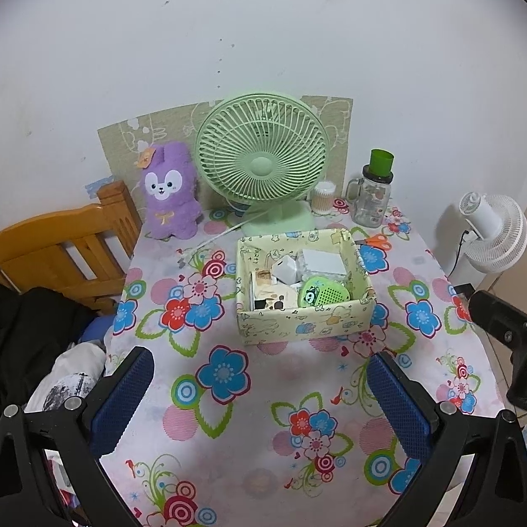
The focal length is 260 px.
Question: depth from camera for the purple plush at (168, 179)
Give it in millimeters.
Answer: 503 mm

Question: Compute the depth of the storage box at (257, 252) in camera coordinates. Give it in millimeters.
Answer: 451 mm

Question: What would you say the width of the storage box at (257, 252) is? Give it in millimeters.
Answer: 198 mm

